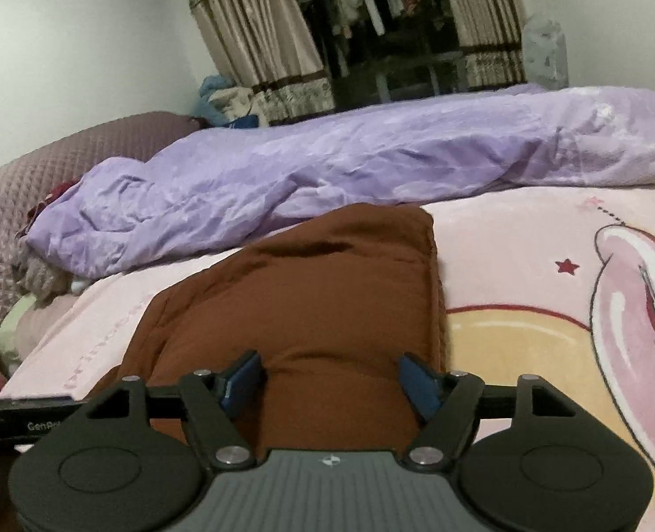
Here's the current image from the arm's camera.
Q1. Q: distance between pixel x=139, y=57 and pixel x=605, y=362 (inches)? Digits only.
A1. 106.2

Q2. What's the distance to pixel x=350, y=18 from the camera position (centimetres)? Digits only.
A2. 228.1

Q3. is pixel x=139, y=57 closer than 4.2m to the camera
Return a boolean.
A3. true

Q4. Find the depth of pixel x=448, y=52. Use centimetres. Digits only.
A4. 250.7

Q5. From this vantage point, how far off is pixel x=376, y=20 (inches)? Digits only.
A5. 88.5

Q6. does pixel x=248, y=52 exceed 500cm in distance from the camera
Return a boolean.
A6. false

